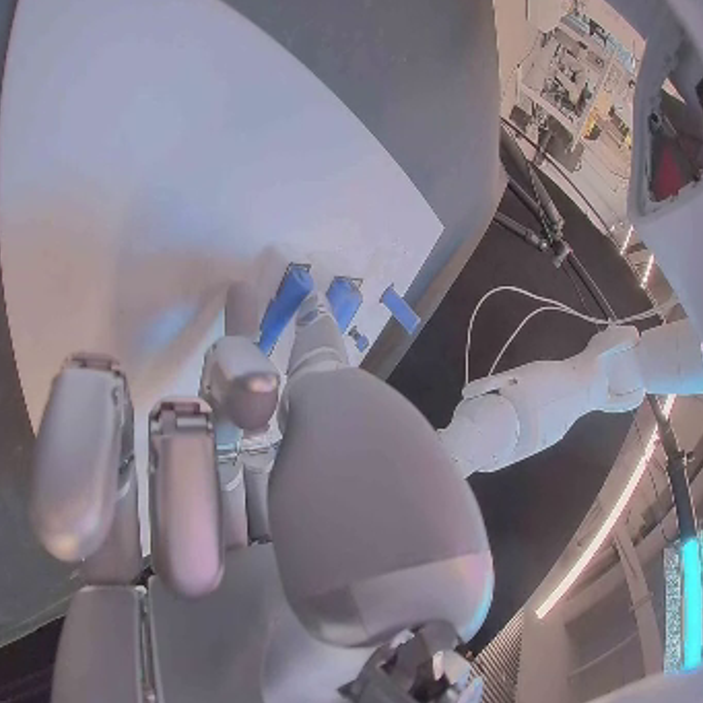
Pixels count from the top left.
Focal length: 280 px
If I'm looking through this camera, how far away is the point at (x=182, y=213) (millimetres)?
82 mm

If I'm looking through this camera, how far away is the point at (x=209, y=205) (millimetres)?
90 mm

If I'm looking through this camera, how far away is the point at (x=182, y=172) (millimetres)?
74 mm

